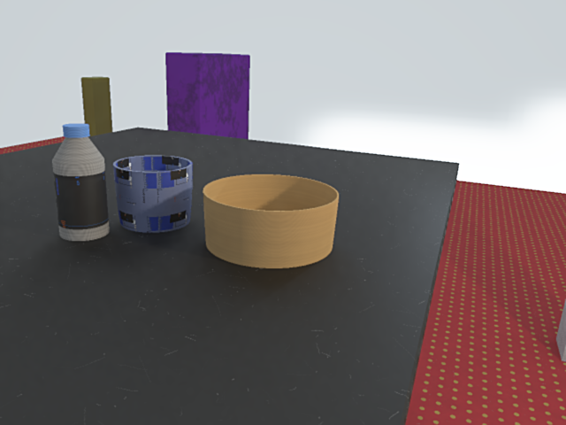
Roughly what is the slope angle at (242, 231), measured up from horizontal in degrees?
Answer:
87°
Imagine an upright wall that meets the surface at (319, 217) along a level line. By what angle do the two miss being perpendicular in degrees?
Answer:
88°
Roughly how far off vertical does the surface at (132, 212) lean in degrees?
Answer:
4°
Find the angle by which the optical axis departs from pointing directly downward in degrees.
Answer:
72°
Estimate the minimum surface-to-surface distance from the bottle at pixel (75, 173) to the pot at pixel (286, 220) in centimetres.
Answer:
12.7 cm
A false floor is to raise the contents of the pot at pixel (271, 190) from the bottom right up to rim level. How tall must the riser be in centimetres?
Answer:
6.4 cm
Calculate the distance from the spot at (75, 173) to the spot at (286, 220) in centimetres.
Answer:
26.3 cm
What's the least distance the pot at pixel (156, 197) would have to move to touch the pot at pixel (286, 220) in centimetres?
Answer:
3.9 cm
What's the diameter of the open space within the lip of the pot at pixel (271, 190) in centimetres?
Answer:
16.6 cm
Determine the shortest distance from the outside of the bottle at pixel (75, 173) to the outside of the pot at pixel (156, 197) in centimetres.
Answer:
1.5 cm
